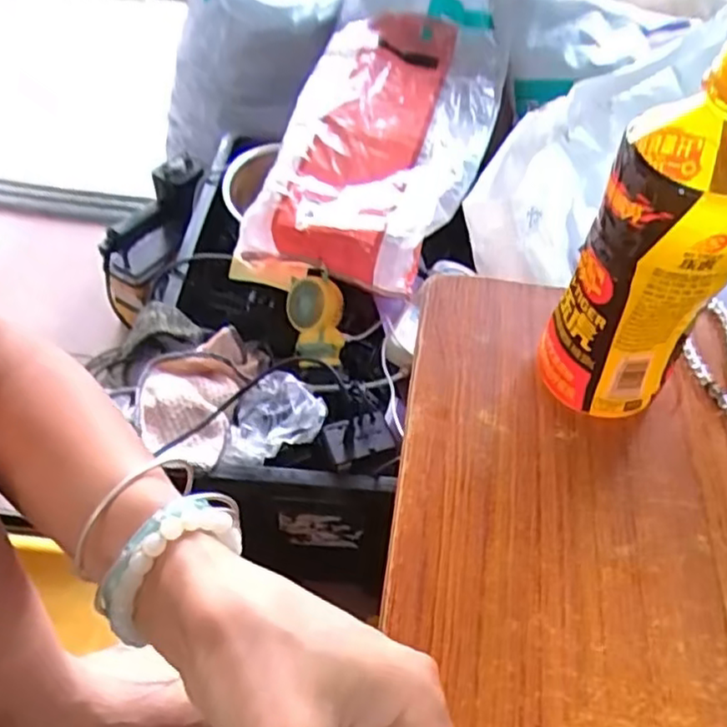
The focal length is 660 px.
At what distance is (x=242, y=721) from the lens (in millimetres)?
182

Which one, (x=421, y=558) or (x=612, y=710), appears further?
(x=421, y=558)

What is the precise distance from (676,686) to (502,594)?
0.081m

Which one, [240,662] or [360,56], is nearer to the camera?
[240,662]

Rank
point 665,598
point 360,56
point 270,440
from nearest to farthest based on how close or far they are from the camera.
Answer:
point 665,598 → point 270,440 → point 360,56

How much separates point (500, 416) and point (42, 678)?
0.902ft

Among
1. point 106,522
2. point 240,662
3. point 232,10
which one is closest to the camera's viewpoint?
point 240,662

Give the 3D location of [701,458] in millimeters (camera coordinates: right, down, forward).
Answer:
(184, 52, 352)

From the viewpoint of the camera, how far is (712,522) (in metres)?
0.329

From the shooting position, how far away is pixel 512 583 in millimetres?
304

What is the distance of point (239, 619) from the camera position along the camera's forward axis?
19.7cm

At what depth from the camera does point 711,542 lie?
0.323m

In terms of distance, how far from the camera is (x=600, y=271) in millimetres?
311

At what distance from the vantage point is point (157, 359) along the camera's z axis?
72.8cm

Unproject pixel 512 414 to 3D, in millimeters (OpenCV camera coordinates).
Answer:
(83, 28, 363)

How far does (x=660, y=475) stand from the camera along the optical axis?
13.49 inches

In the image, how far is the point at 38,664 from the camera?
0.336 metres

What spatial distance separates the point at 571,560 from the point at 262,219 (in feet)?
1.895

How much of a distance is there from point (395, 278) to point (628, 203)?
0.498 meters

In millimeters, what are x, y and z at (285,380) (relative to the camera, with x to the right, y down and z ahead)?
(-84, 18, 717)

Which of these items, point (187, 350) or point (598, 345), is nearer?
point (598, 345)

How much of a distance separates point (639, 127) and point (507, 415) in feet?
0.520

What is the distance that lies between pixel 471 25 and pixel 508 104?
0.408ft
